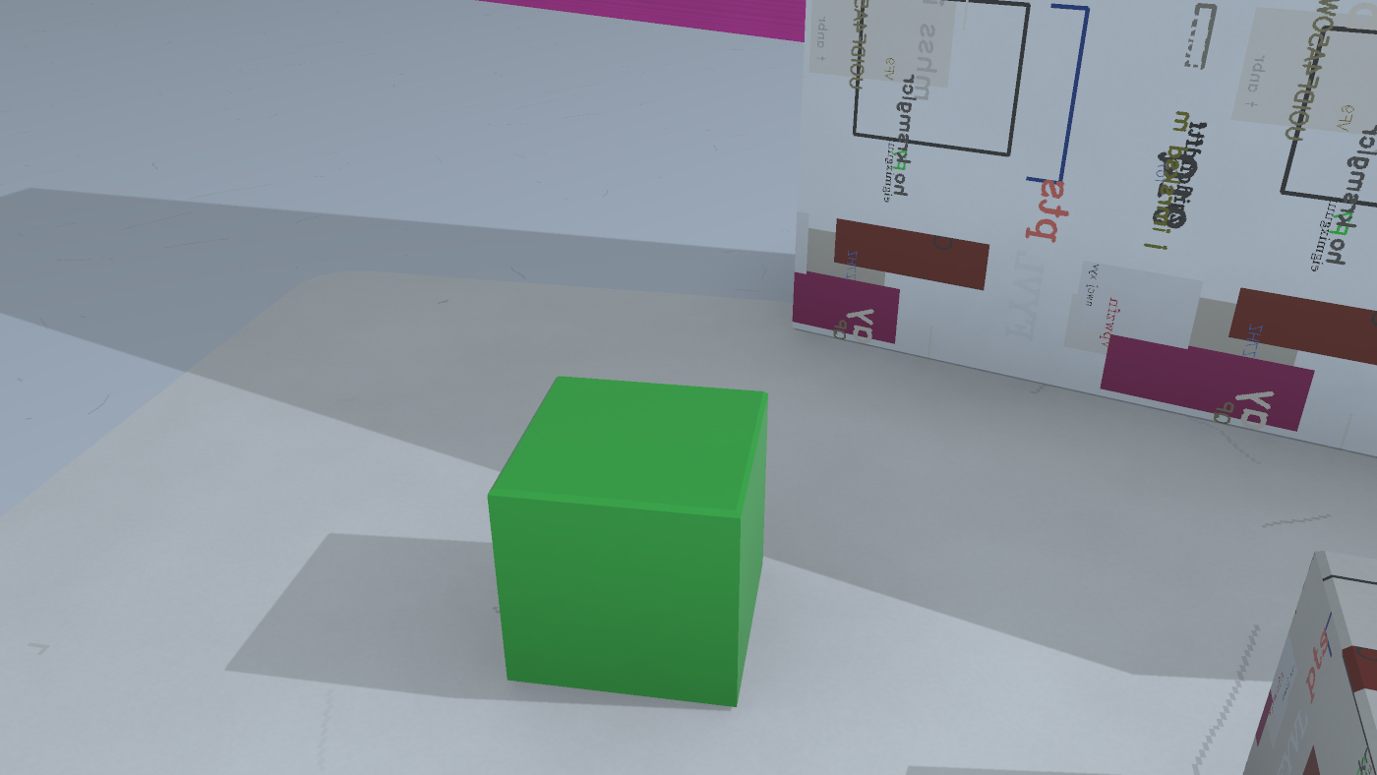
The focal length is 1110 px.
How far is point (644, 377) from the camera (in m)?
0.261
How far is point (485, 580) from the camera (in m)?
0.194
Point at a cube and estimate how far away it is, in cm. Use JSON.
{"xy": [632, 539], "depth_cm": 15.5}
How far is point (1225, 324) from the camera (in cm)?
23.0
